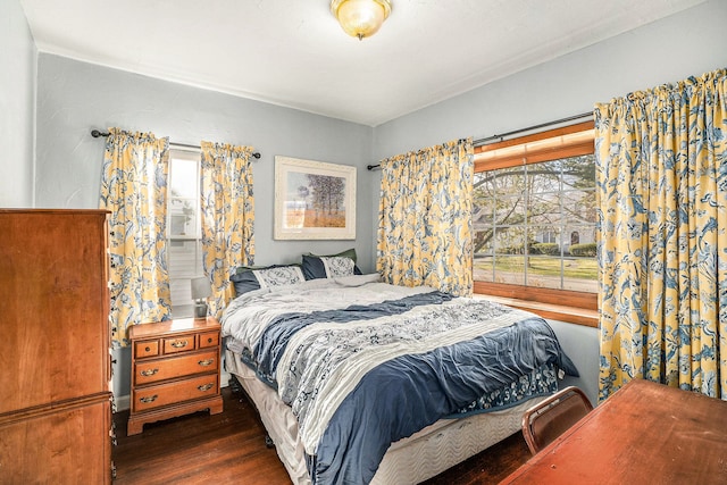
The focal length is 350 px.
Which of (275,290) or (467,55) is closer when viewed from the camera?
(467,55)

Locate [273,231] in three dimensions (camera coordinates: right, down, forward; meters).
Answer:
(-0.89, -0.11, 3.47)

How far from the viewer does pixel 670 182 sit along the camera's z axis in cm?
194

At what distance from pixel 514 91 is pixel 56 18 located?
123 inches

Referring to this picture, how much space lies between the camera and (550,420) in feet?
3.91

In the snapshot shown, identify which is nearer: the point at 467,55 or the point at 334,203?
the point at 467,55

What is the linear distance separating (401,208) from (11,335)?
2.98 m

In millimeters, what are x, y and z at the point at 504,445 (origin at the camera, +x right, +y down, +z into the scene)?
(867, 1246, 2164)

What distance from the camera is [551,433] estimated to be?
1.17m

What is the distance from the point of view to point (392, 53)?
253cm

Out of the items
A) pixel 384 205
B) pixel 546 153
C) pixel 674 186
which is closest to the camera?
pixel 674 186

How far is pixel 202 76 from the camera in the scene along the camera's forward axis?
2.90 metres

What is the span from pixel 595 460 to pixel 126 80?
358 cm

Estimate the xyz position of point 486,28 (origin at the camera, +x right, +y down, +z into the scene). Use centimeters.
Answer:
(78, -135, 223)

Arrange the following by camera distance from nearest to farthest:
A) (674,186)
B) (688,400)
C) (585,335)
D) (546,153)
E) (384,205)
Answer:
(688,400) → (674,186) → (585,335) → (546,153) → (384,205)

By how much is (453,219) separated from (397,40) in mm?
1479

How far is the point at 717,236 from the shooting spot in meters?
1.79

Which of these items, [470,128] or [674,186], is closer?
[674,186]

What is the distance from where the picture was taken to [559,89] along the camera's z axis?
2.53m

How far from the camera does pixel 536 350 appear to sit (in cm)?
216

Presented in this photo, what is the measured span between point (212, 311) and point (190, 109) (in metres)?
1.75

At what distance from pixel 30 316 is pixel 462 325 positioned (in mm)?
2020

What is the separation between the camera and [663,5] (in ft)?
6.49
